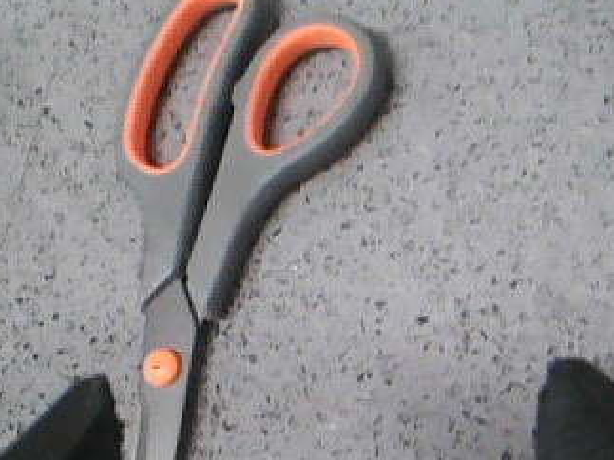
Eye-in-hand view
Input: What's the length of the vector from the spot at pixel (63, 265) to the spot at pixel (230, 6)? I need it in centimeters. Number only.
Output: 9.4
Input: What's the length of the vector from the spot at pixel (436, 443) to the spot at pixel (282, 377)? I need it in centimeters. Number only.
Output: 4.4
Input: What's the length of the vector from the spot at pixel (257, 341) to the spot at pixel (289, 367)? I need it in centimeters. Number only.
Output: 1.2
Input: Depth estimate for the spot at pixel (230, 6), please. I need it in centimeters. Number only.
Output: 29.1
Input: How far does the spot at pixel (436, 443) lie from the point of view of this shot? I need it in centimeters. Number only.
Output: 22.5
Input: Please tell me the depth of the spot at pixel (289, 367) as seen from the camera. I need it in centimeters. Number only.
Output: 24.4
